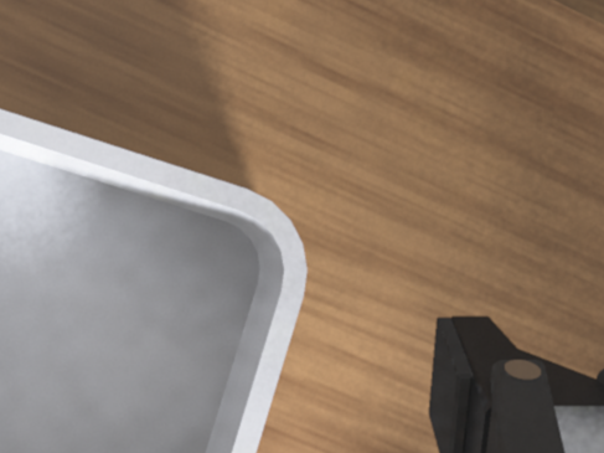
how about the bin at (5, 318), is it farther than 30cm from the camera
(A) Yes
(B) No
B
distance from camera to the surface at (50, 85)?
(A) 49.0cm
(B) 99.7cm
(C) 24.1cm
C
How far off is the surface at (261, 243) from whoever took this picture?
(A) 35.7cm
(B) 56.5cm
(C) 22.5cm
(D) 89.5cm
C
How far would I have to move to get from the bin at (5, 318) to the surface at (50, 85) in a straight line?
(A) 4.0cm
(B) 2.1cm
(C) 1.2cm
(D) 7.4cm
D
